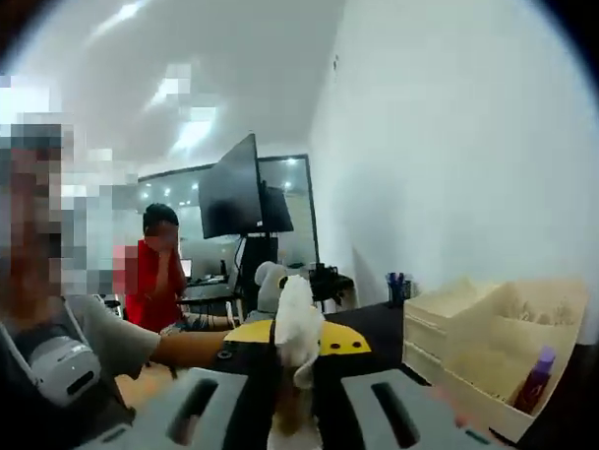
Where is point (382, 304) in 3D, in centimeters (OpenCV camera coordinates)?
(33.7, 32.6, 75.8)

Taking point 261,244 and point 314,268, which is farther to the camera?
point 314,268

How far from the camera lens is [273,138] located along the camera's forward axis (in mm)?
2384

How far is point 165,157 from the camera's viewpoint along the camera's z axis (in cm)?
223.3

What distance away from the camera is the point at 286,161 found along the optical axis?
2745 millimetres

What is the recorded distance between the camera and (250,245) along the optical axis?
1.137 m

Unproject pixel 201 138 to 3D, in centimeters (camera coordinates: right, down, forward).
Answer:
(-114.7, -101.0, 208.1)

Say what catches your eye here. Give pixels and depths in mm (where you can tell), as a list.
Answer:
- white padded strip [298, 329]
- dark monitor [231, 191]: 820 mm
- pen cup [393, 289]: 712 mm
- cream wooden organizer [477, 334]
- small purple cosmetic bottle [534, 378]
- black table [379, 319]: 612 mm

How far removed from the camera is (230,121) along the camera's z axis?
191.1cm

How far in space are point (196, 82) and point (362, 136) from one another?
1395 mm

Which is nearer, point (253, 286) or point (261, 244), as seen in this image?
point (253, 286)

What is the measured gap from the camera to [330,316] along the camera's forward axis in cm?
72.4

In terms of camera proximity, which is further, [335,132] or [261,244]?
[335,132]

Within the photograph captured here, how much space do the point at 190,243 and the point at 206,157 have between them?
3.844ft

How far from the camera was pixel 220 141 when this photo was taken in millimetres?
2235

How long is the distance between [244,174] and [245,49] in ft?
3.684

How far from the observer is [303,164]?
273.5 centimetres

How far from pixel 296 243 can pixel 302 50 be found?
2.201 m
